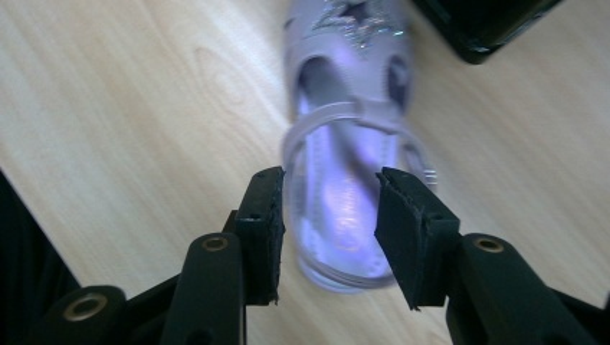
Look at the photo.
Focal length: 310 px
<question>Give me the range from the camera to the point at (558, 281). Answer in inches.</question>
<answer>Depth: 7 in.</answer>
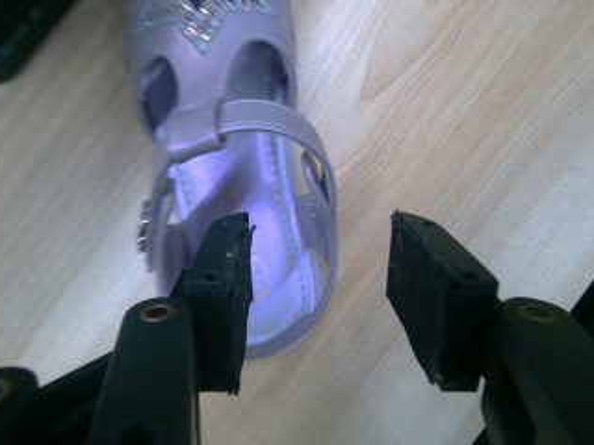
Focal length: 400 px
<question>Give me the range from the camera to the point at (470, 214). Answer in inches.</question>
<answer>Depth: 7 in.</answer>
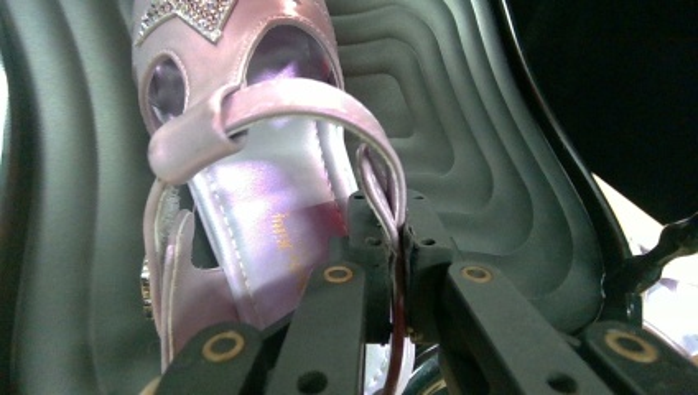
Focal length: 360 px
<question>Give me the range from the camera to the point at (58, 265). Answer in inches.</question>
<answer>Depth: 4 in.</answer>
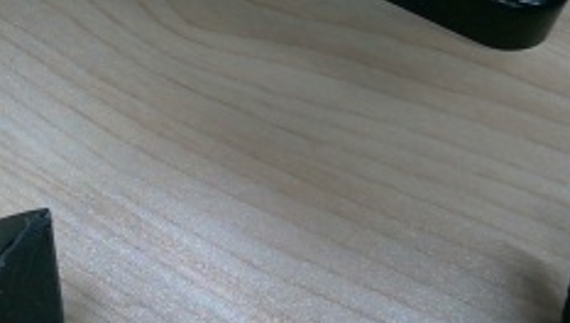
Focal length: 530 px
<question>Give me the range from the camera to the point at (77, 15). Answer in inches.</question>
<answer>Depth: 5 in.</answer>
